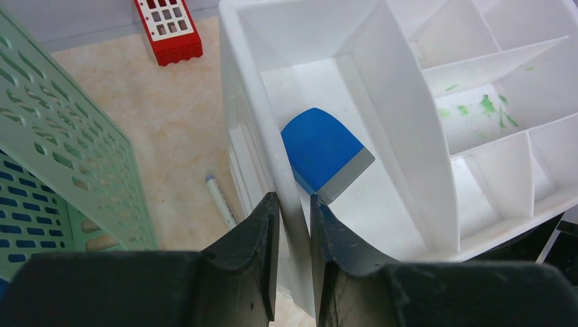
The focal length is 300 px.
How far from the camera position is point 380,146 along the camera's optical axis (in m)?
0.197

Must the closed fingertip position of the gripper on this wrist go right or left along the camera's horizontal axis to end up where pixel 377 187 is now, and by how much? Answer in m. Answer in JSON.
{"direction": "right", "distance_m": 0.054}

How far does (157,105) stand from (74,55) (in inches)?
5.18

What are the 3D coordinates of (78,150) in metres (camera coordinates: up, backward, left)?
(0.009, -0.213, 0.158)

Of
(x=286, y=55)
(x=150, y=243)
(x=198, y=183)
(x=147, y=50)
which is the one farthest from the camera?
(x=147, y=50)

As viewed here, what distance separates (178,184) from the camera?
0.372m

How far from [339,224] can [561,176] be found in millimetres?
224

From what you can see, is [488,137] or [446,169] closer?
[446,169]

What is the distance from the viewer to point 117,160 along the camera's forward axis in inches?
12.00

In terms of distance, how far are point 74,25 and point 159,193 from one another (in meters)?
0.267

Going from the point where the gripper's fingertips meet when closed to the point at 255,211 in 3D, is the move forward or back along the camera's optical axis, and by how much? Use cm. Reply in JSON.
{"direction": "back", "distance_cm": 3.5}

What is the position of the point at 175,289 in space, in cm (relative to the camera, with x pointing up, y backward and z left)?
(-1.5, -3.4, 1.4)

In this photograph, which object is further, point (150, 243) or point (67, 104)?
point (150, 243)

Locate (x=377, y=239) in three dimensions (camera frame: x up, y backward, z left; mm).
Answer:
(-48, -186, -53)

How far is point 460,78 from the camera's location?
208 millimetres

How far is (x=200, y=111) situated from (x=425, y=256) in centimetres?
33.1

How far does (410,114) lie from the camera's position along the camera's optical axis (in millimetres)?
178

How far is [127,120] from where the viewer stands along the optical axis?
383 mm

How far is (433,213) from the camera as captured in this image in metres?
0.180

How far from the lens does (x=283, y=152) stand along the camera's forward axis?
13.1 centimetres

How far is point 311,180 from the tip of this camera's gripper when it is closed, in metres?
0.023

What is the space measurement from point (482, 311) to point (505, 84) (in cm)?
26.0

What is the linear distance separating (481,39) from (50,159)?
0.289 metres

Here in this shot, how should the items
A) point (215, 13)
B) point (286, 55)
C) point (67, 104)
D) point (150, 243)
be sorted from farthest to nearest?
point (215, 13) → point (150, 243) → point (67, 104) → point (286, 55)

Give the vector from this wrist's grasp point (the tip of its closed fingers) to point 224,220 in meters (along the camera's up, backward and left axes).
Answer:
(-0.052, -0.220, 0.087)

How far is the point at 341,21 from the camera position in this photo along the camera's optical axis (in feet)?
0.606

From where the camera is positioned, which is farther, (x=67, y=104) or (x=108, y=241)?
(x=108, y=241)
